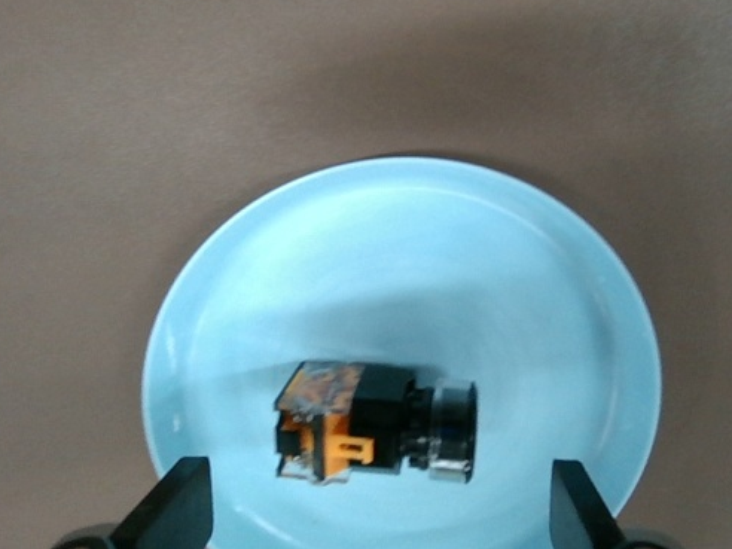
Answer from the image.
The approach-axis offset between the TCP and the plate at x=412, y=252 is 4.7 cm.
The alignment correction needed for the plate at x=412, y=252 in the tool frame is 0.9 cm right and 6.6 cm up.
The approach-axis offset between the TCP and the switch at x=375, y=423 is 2.3 cm.
